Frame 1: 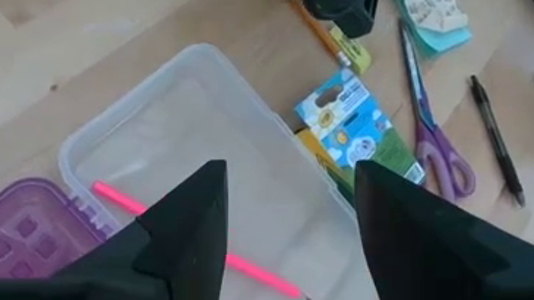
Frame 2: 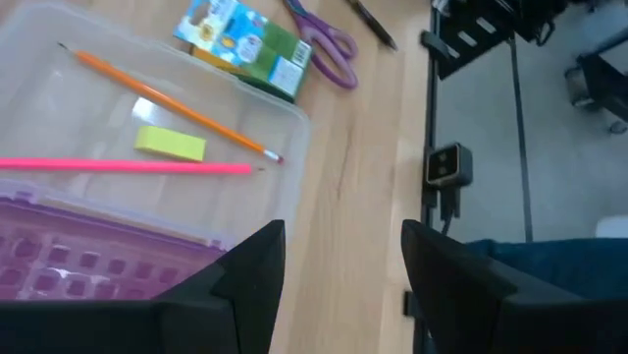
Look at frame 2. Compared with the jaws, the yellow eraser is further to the left in the image.
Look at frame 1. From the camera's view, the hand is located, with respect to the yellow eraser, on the left.
